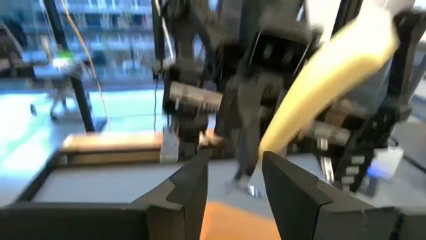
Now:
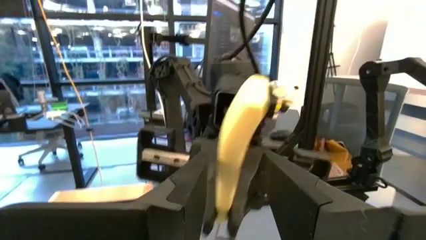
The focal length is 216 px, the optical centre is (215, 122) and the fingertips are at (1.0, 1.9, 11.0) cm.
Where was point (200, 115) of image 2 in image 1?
[224, 53]
